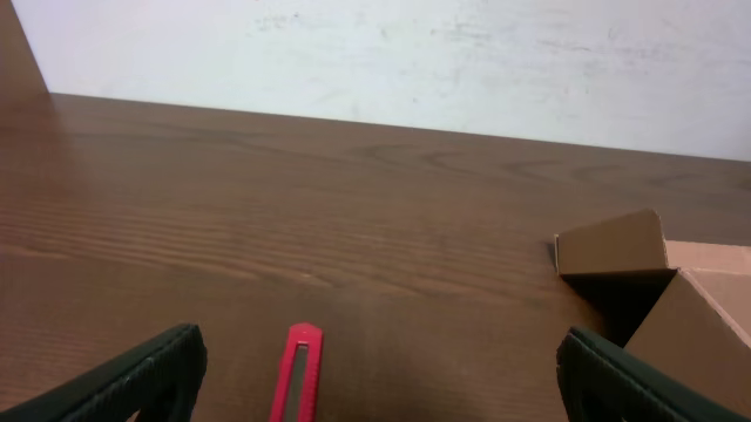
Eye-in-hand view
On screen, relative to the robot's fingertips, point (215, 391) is lower.
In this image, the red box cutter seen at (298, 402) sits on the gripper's left.
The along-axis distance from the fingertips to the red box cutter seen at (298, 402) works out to 8.5 cm.
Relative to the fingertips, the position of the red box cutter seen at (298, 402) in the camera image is lower.
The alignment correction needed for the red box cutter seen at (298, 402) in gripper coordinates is 4.8 cm to the left and 13.4 cm down.
